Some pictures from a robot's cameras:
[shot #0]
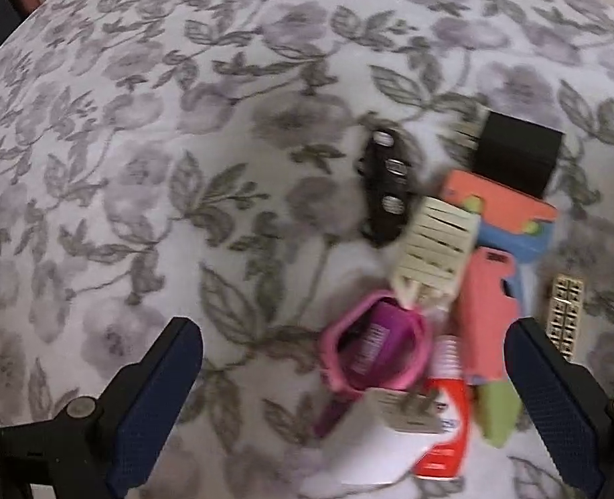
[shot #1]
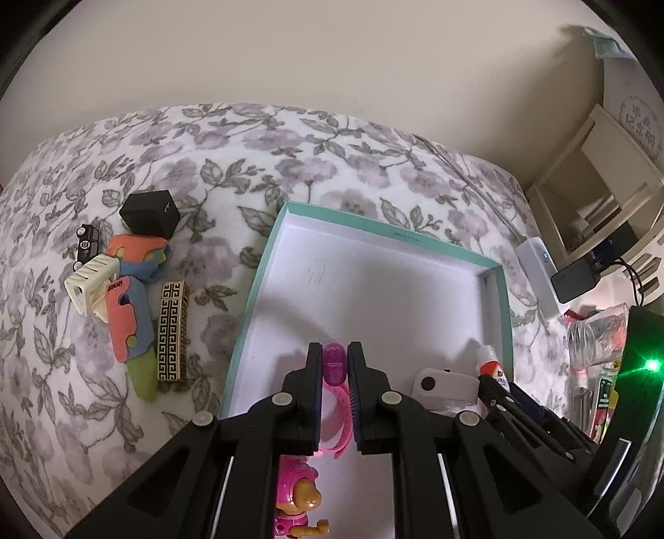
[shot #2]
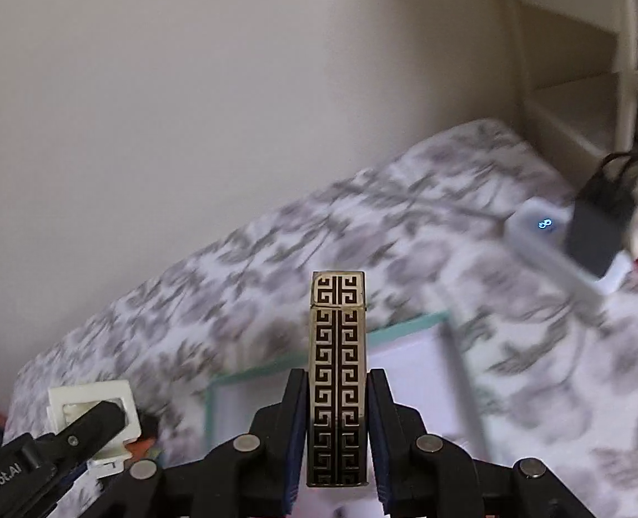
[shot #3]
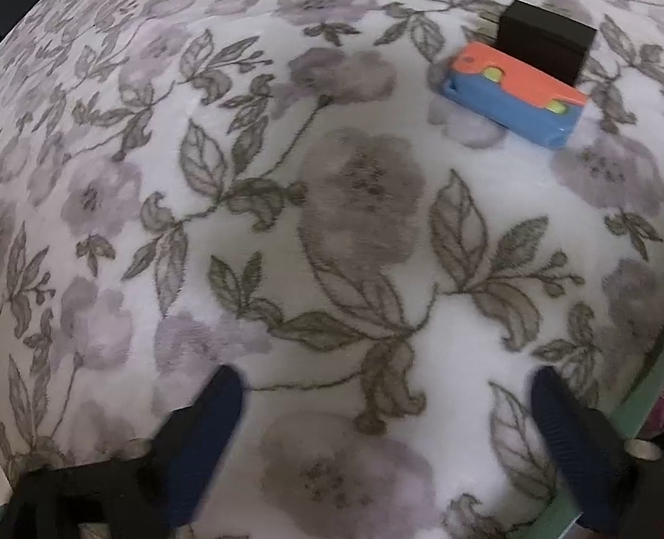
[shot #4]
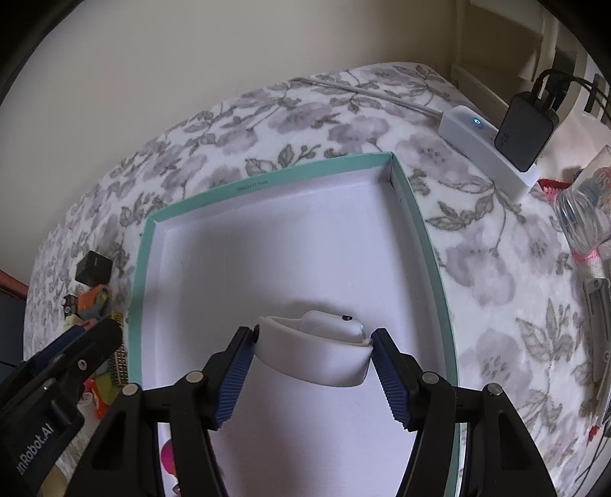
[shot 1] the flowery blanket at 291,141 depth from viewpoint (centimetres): 29.4
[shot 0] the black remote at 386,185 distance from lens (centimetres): 22.1
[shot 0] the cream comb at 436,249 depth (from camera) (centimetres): 18.7
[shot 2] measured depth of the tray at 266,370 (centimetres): 29.1
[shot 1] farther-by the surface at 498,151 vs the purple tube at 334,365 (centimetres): 26.0
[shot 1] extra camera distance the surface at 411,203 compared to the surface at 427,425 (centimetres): 21.7
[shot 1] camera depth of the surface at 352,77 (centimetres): 29.9
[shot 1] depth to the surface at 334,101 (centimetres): 33.5
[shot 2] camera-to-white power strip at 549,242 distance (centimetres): 23.7
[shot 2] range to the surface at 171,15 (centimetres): 30.1
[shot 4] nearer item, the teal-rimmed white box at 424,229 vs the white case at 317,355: white case
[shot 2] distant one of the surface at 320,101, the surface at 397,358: surface at 320,101
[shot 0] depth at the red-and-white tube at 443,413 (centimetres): 18.3
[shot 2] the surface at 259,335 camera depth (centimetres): 35.0
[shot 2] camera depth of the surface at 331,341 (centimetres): 11.7
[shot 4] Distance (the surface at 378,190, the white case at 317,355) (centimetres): 14.2
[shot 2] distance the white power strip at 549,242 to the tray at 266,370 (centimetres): 27.0
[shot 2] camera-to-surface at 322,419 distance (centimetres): 10.1
